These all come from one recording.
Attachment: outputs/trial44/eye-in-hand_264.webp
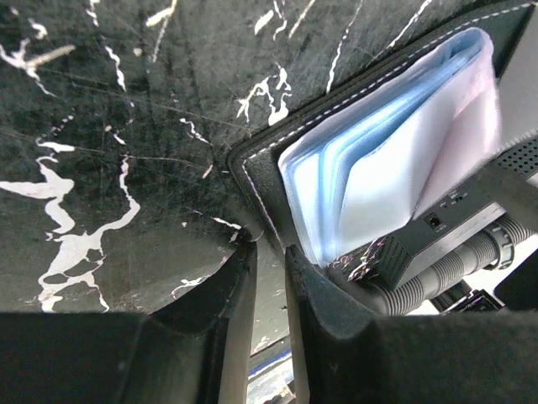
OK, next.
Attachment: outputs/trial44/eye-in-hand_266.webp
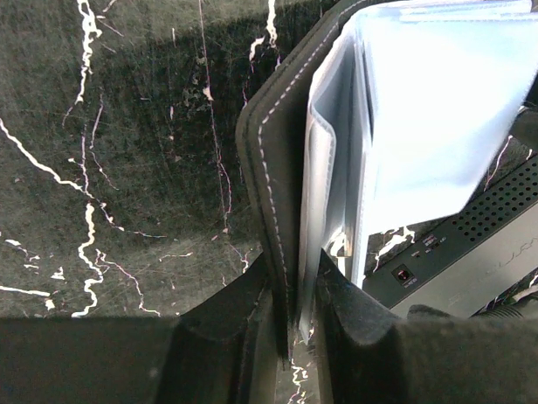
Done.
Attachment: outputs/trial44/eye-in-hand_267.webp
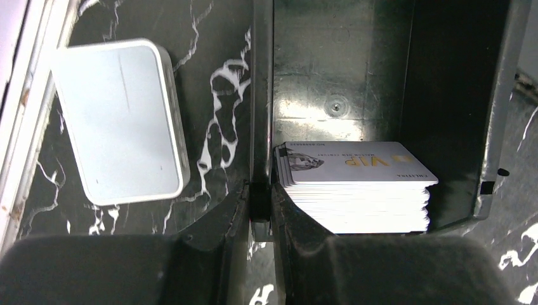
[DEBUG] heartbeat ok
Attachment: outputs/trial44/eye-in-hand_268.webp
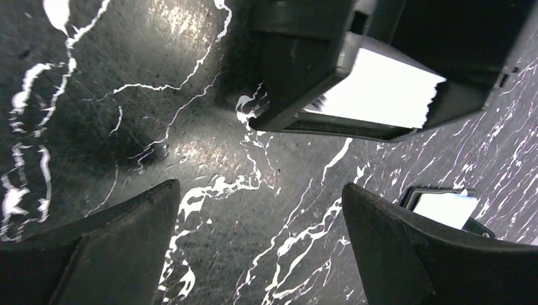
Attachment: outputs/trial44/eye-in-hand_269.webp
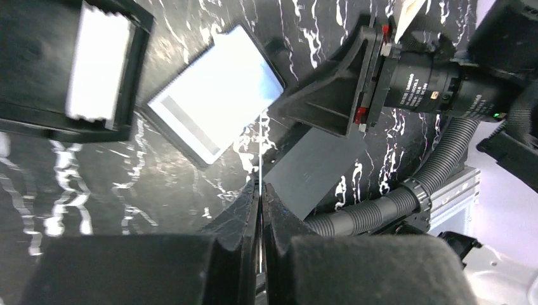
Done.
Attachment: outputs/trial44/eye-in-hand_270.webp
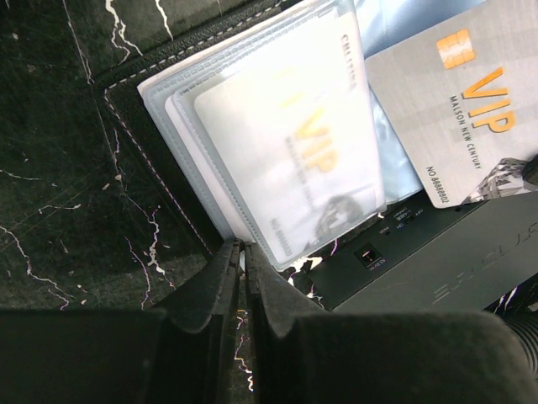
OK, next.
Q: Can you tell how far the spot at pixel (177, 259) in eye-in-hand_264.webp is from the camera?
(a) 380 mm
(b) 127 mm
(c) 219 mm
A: b
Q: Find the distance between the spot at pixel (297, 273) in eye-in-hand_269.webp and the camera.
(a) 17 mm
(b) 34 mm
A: b
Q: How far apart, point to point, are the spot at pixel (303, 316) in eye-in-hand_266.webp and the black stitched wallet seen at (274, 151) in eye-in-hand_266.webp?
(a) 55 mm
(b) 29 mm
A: a
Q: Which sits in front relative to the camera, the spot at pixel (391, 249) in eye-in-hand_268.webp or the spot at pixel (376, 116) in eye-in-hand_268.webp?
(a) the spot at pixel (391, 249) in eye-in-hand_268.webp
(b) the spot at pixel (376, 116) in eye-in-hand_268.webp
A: a
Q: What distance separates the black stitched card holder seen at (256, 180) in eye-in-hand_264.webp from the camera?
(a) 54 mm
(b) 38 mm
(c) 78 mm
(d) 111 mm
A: d
